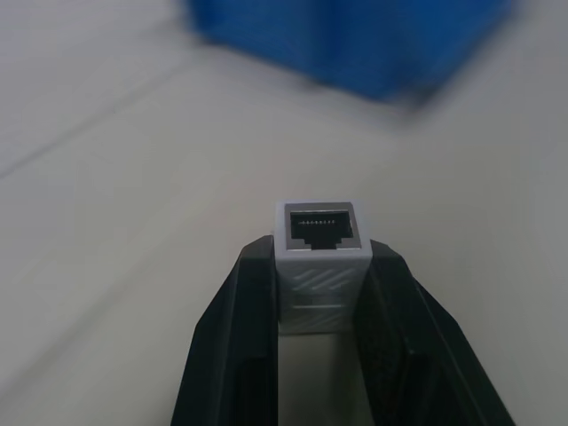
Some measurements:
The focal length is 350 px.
Input: camera to the point at (396, 407) distance pls
(in centimeters) Reply in plain English.
Output: The point at (396, 407) sits about 6.5 cm away.
Input: camera to the tiny white plastic rectangular coupler seen at (321, 256) distance pls
(in centimeters) Reply in plain English.
Output: The tiny white plastic rectangular coupler seen at (321, 256) sits about 7.4 cm away.
Input: camera to the point at (90, 320) distance pls
(in centimeters) Reply in plain English.
Output: The point at (90, 320) sits about 10.1 cm away.
Input: camera to the point at (351, 244) distance pls
(in centimeters) Reply in plain English.
Output: The point at (351, 244) sits about 7.6 cm away.
Input: camera to the point at (404, 105) distance pls
(in centimeters) Reply in plain English.
Output: The point at (404, 105) sits about 16.2 cm away.
Input: camera to the point at (189, 359) distance pls
(in centimeters) Reply in plain English.
Output: The point at (189, 359) sits about 5.9 cm away.
